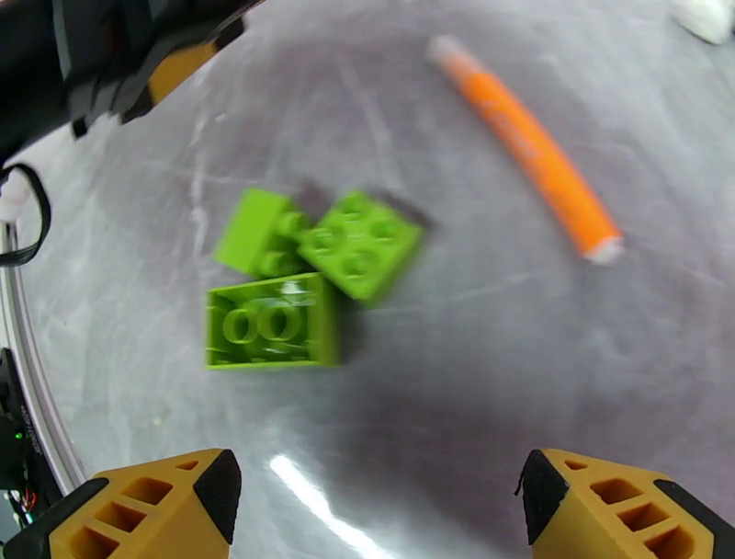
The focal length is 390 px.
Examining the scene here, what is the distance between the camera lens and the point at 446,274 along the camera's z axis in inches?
5.77

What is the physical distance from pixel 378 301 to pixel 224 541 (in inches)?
4.06

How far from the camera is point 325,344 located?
0.432 ft

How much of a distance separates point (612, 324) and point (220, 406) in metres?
0.16

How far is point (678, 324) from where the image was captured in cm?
11.7

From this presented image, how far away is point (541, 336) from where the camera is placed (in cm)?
13.2

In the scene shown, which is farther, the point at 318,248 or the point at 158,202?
the point at 158,202

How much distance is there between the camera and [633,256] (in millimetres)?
129

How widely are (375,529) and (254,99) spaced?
226 millimetres

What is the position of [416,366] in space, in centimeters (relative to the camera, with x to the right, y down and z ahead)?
(1.5, 3.1, 14.0)

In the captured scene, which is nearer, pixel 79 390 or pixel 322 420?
pixel 322 420

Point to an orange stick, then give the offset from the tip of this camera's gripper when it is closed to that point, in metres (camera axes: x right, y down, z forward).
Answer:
[533, 153], offset (0.060, -0.100, 0.048)

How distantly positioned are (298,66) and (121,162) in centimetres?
14.6

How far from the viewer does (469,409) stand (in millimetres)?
131

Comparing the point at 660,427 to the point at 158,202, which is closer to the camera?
the point at 660,427

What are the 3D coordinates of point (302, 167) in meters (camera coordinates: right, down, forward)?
(-0.035, -0.054, 0.176)

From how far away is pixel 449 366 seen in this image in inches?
5.39

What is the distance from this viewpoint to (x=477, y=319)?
0.14 meters
